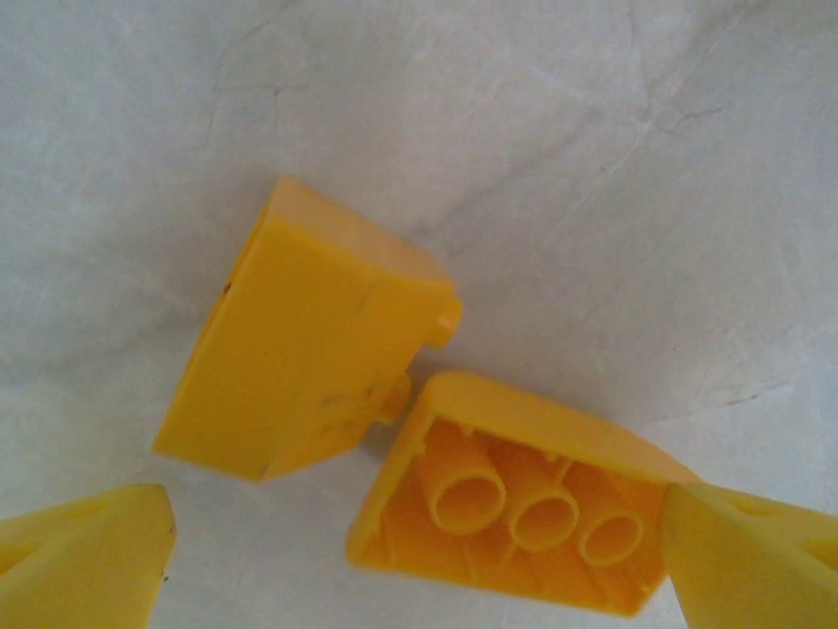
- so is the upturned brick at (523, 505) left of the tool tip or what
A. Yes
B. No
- B
